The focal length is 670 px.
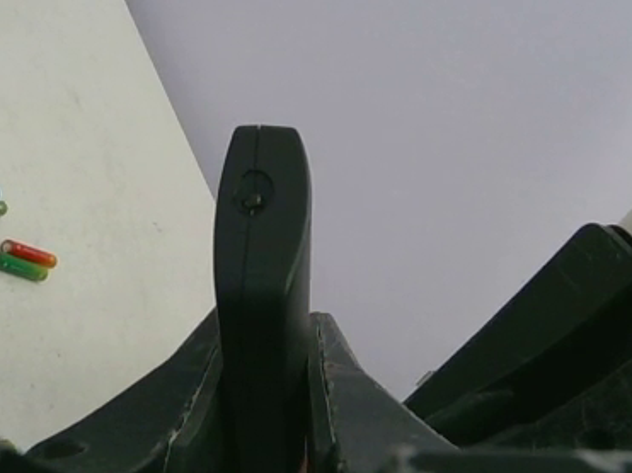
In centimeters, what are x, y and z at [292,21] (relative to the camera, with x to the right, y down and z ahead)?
(-3.1, -27.4, 85.5)

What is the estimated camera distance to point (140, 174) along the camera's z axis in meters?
0.679

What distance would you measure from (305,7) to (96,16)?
258mm

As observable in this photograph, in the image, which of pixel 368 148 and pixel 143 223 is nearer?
pixel 143 223

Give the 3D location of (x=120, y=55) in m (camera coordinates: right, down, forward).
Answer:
(-0.227, -0.210, 0.770)

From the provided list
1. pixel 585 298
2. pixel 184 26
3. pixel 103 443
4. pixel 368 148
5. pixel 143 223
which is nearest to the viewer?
pixel 103 443

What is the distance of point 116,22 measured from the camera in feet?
2.646

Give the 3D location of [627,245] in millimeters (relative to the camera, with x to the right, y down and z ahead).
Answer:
(87, 3, 189)

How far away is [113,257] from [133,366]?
0.323ft

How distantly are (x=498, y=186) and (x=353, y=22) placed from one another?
0.269 meters

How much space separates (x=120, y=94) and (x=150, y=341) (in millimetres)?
303

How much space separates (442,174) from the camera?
31.75 inches

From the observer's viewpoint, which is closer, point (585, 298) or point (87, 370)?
point (585, 298)

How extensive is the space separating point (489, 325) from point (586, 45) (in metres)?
0.675

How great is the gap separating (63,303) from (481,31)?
57.7cm

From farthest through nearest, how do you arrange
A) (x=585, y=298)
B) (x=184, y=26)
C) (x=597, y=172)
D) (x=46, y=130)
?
(x=184, y=26) → (x=597, y=172) → (x=46, y=130) → (x=585, y=298)

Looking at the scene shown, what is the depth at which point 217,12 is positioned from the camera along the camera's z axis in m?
0.881

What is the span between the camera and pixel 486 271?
2.604 ft

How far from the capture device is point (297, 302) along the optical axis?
9.6cm

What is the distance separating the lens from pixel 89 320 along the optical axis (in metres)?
0.485

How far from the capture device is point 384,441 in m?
0.077

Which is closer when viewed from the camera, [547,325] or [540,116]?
[547,325]

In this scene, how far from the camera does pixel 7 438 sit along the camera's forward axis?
364 mm
